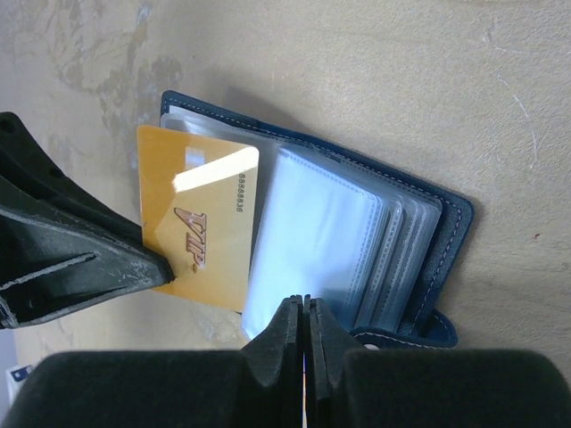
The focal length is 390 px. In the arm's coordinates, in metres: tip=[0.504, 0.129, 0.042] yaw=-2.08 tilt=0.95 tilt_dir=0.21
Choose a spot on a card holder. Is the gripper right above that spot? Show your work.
Card holder: at (425, 327)
Spot straight below the gripper: (350, 297)
Error right in the picture ~ 0.037 m
Error up in the picture ~ -0.003 m
Picture right, in the arm's axes = (cos(yaw), sin(yaw)) = (cos(-2.08), sin(-2.08)) = (-0.487, -0.873)
Picture up, in the arm's axes = (-sin(yaw), cos(yaw)) = (0.873, -0.487)
Move = error right * picture right + error up * picture up = 0.037 * (-0.487, -0.873) + (-0.003) * (0.873, -0.487) = (-0.021, -0.031) m
Goal = tip + move = (0.504, 0.129) + (-0.021, -0.031) = (0.483, 0.098) m
Distance to move = sqrt((-0.021)**2 + (-0.031)**2) = 0.037 m
Lined up (within 0.02 m)? 0.037 >= 0.02, so no
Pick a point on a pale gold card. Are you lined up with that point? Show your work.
Pale gold card: at (196, 169)
Spot straight below the gripper: (350, 297)
Error right in the picture ~ -0.048 m
Error up in the picture ~ 0.056 m
Picture right, in the arm's axes = (cos(yaw), sin(yaw)) = (cos(-2.08), sin(-2.08)) = (-0.487, -0.873)
Picture up, in the arm's axes = (-sin(yaw), cos(yaw)) = (0.873, -0.487)
Move = error right * picture right + error up * picture up = -0.048 * (-0.487, -0.873) + 0.056 * (0.873, -0.487) = (0.072, 0.015) m
Goal = tip + move = (0.504, 0.129) + (0.072, 0.015) = (0.576, 0.144) m
Distance to move = sqrt(0.072**2 + 0.015**2) = 0.074 m
Lined up (within 0.02 m)? 0.074 >= 0.02, so no
